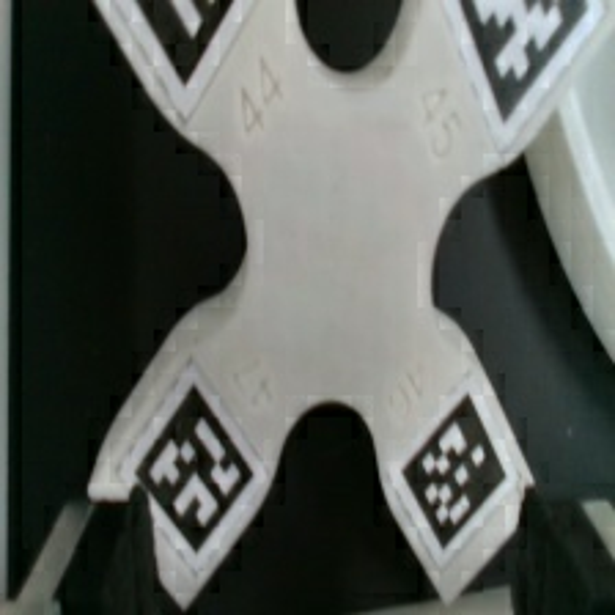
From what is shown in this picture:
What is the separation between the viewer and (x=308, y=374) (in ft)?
0.32

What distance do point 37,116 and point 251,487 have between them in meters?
0.09

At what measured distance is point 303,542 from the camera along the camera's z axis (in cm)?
12.5

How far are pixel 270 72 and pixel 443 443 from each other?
6.4 centimetres

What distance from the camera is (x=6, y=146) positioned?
0.401 feet

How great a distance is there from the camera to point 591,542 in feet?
0.24

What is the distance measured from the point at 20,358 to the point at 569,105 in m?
0.16

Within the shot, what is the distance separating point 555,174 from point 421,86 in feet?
0.22

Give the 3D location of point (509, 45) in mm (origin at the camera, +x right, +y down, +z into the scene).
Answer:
(38, -28, 84)

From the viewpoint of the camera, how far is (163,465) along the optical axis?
100 mm

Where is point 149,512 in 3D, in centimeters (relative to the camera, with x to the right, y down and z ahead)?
(-3.3, 2.4, 9.0)

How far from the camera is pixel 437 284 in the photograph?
0.441ft

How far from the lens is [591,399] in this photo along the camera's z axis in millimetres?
137

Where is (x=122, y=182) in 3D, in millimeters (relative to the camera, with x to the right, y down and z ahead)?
(-55, -20, 126)

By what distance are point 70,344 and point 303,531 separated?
7.2cm

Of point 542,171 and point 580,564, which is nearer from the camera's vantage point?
point 580,564

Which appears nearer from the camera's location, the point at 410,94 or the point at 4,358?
the point at 410,94

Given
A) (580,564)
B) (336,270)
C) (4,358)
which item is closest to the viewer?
(580,564)

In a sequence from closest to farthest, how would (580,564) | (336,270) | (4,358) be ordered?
(580,564), (336,270), (4,358)

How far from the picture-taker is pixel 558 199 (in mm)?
130

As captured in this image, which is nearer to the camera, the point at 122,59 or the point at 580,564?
the point at 580,564

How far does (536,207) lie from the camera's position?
0.14 meters
